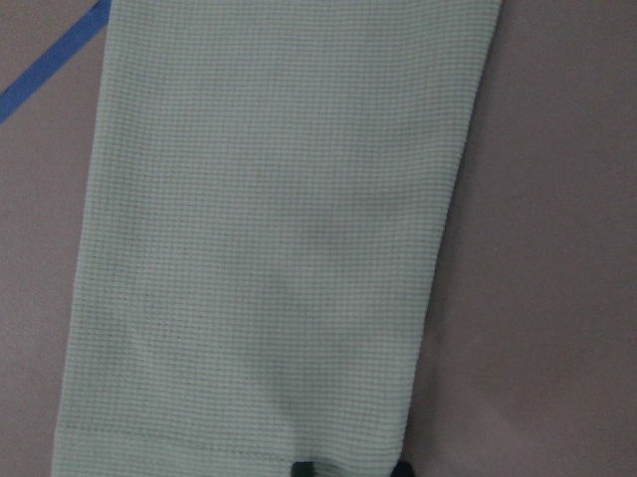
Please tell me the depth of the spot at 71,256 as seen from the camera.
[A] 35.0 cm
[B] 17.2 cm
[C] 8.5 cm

[B]

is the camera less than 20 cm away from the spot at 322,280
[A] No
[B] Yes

[B]

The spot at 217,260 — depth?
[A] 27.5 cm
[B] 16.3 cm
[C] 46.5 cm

[B]

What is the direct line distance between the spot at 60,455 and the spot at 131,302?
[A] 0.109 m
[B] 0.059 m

[B]

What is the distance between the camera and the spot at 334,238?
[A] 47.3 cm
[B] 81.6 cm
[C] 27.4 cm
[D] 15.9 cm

[D]

